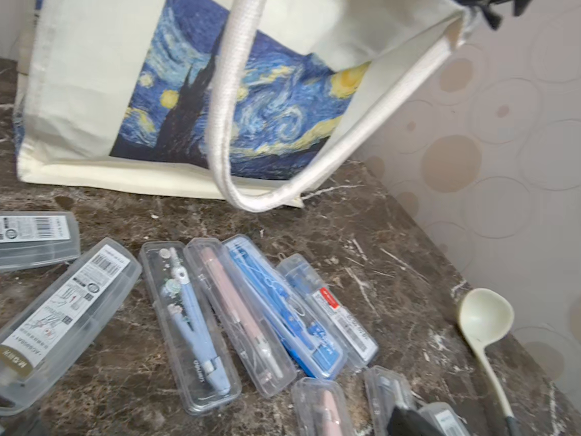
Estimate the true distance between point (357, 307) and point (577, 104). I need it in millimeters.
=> 493 millimeters.
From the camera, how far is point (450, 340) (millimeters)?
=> 500 millimeters.
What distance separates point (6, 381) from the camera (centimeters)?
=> 15.8 centimeters.
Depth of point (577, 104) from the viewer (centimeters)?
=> 64.8 centimeters.
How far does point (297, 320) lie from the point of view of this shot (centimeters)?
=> 33.2 centimeters.
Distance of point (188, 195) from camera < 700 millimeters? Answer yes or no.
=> Yes.
